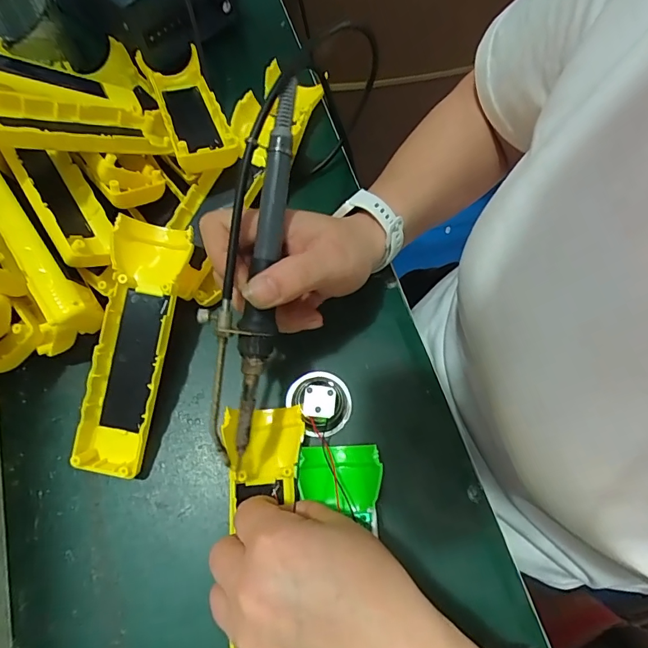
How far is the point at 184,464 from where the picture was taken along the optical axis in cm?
29.0

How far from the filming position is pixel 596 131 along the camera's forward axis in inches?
8.00

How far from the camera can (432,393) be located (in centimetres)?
31.2

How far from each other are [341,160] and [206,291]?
16.4cm

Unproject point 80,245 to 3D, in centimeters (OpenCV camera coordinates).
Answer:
(-15.3, -4.9, 27.1)

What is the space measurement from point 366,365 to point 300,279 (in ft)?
0.374

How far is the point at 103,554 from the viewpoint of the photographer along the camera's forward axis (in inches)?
10.67

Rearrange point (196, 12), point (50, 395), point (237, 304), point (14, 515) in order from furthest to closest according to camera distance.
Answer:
point (196, 12)
point (50, 395)
point (14, 515)
point (237, 304)

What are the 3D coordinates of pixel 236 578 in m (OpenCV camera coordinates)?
(-0.039, 0.113, 0.194)

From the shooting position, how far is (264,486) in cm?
27.6

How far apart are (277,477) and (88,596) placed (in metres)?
0.131

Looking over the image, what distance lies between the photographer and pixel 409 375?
0.316m

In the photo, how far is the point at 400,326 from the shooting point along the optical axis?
32.9 centimetres

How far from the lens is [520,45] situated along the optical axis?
281 millimetres

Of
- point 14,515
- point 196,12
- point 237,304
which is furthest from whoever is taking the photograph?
point 196,12

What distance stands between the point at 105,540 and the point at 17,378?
13.0cm

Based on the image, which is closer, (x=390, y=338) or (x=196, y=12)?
(x=390, y=338)

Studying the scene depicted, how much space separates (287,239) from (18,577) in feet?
0.861

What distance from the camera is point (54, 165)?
1.011ft

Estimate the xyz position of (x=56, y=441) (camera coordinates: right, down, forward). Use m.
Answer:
(-0.181, 0.079, 0.294)

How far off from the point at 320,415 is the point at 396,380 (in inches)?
2.67

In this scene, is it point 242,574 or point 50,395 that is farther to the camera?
point 50,395
